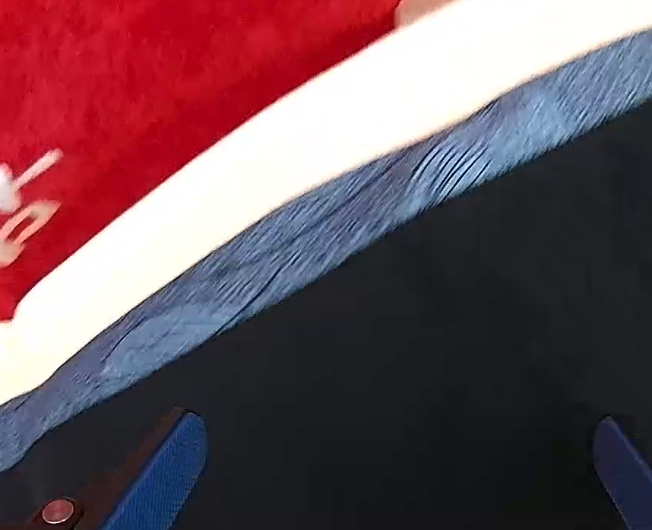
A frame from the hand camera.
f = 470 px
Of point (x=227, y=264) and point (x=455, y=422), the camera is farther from point (x=227, y=264).
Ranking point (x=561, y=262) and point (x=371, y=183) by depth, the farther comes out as point (x=371, y=183).
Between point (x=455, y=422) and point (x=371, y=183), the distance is 3.5 inches.
